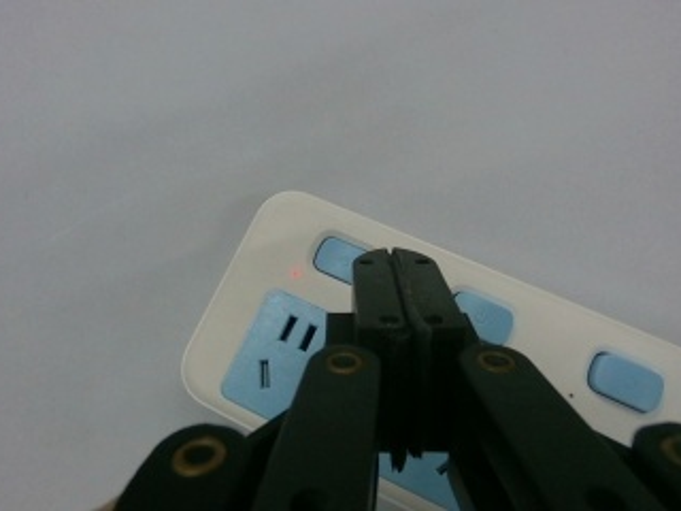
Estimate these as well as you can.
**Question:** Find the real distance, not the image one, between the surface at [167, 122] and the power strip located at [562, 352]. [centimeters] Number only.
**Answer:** 17.0

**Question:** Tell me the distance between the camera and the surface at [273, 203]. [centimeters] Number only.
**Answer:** 14.7

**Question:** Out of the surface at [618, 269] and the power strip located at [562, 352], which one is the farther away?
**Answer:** surface at [618, 269]

